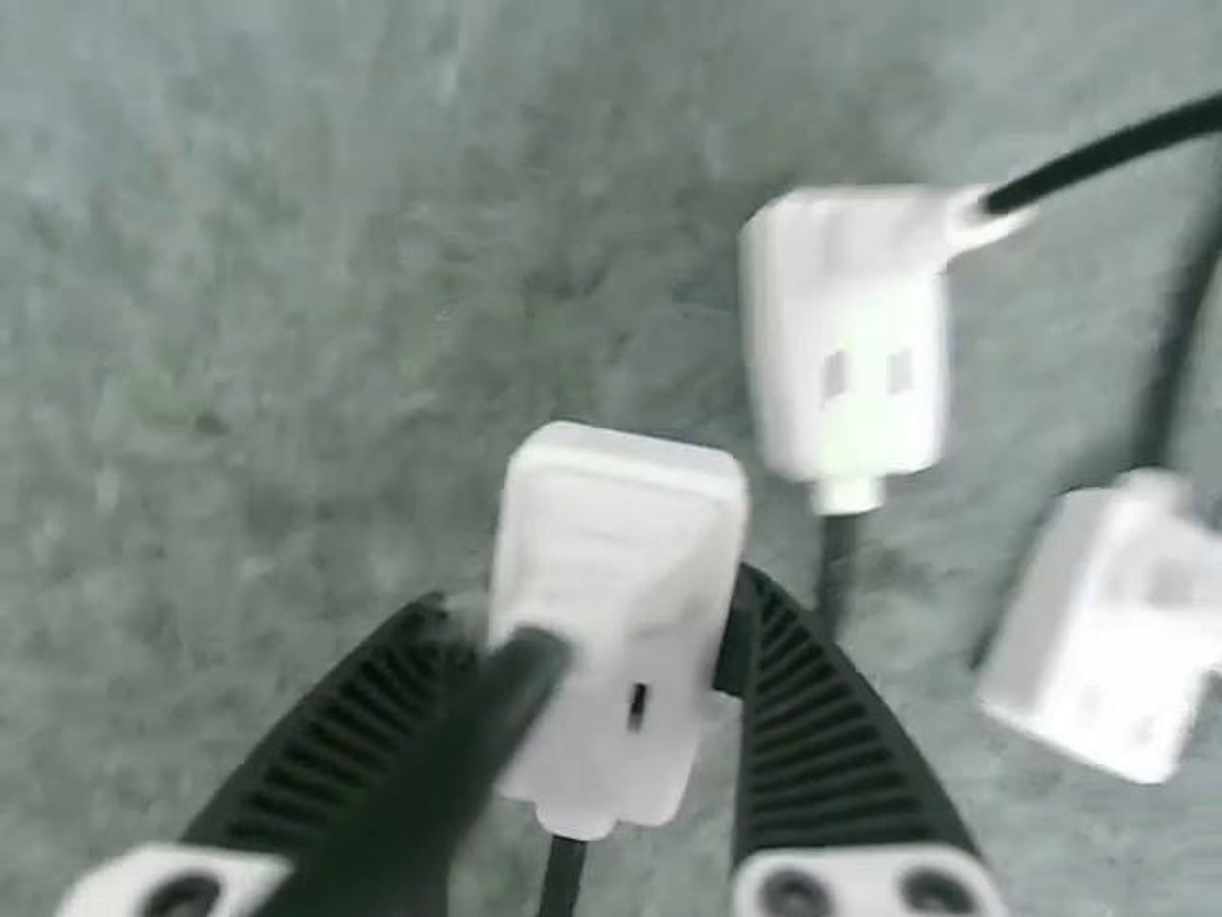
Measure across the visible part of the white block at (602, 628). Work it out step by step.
True size ~ 5.8 cm
Edges: (564, 833), (638, 437)
Size in the image = sqrt((638 - 564)**2 + (833 - 437)**2) = 403 px
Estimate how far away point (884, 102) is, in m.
0.165
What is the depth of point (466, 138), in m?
0.154
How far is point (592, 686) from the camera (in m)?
0.115
